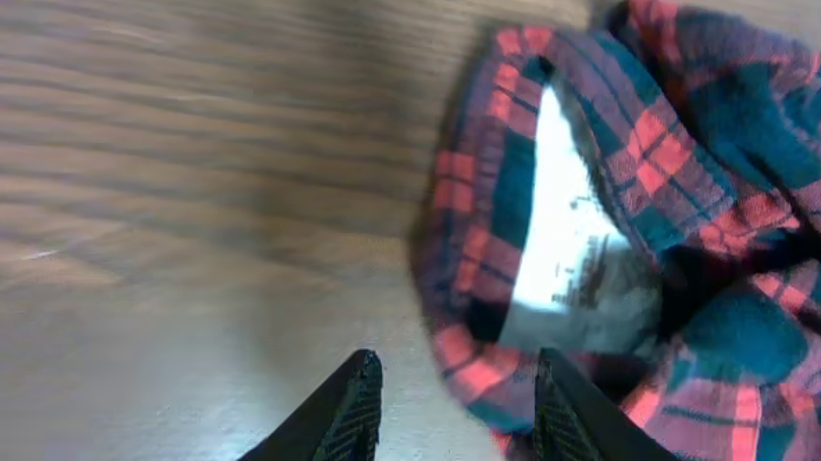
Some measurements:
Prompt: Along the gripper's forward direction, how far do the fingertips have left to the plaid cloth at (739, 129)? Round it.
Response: 3 inches

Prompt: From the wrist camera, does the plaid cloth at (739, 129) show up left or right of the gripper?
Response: Right

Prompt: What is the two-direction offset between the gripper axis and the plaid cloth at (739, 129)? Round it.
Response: Right 4 inches, then up 1 inch

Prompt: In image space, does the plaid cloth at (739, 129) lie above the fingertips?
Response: Yes

